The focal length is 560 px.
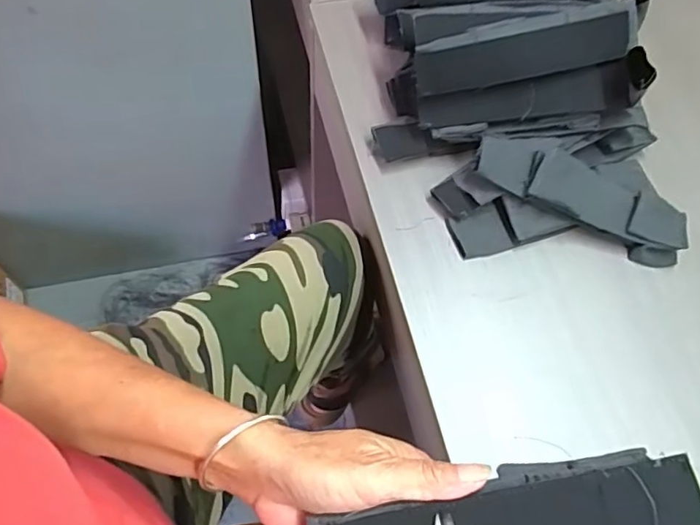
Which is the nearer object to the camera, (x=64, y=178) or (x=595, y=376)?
(x=595, y=376)

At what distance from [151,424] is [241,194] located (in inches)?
35.82

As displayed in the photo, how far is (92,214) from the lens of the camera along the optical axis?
3.709ft

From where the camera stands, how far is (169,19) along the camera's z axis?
2.567 feet

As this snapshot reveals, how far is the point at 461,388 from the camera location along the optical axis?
46.2 cm

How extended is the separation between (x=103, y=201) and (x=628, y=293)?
96.4 centimetres

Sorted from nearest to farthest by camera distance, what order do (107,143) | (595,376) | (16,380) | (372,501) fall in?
(372,501) → (16,380) → (595,376) → (107,143)

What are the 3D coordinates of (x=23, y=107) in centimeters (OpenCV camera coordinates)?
(-51.0, -24.2, 88.8)

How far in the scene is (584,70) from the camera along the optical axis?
500 millimetres

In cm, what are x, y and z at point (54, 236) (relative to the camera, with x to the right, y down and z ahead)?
(-60.3, -5.2, 115.0)

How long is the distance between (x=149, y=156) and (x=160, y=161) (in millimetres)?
24

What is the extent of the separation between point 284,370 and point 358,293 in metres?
0.102

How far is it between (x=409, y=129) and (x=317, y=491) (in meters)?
0.364

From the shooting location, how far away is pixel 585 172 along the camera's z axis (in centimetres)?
49.4

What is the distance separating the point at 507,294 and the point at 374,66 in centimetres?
29.2

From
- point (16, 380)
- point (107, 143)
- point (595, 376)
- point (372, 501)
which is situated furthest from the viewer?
point (107, 143)

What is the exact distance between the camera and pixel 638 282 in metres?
0.504

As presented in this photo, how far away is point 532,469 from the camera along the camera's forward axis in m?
0.291

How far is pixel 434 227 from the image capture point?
514 millimetres

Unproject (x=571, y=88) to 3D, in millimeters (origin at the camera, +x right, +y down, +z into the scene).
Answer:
(197, -155, 505)

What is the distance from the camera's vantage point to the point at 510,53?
489 mm

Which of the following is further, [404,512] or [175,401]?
[175,401]

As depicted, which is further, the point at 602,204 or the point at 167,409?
the point at 602,204
